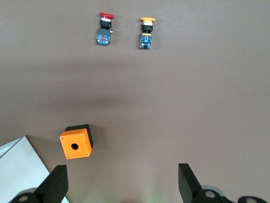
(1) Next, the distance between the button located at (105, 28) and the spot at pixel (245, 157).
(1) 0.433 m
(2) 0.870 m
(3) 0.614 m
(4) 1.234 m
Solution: 3
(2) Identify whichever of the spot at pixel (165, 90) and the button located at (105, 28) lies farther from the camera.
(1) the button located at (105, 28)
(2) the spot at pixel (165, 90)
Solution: 2
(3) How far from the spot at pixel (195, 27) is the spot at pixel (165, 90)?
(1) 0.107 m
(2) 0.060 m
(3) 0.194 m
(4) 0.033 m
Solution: 3
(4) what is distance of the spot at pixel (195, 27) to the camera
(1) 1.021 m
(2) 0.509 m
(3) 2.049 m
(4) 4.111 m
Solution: 2
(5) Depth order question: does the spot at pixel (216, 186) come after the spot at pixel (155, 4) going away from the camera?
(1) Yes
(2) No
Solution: 1
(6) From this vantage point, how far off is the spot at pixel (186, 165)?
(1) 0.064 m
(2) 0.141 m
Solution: 2
